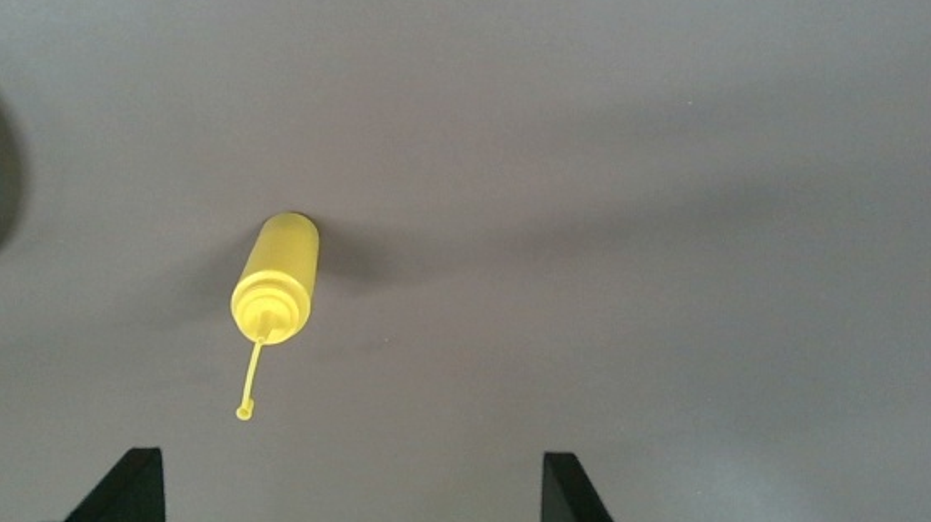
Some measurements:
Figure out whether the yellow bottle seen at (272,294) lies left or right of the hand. left
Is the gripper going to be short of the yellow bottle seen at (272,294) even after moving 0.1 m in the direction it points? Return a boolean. true
